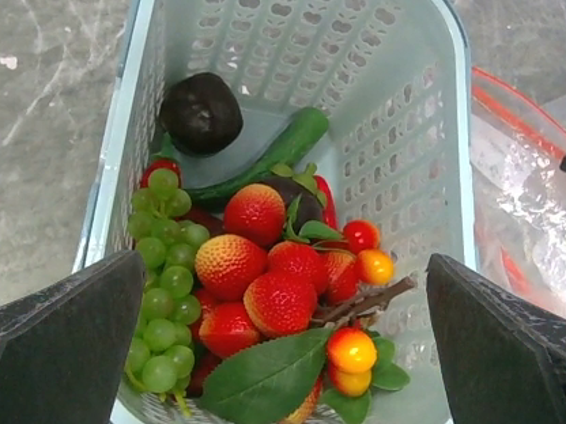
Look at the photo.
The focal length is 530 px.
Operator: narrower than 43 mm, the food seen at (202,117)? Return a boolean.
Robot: False
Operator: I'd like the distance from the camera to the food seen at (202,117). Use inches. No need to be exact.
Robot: Approximately 15 in
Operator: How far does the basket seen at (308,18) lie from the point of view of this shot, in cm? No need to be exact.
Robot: Approximately 36 cm
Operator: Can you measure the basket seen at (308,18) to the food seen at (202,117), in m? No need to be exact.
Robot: Approximately 0.10 m
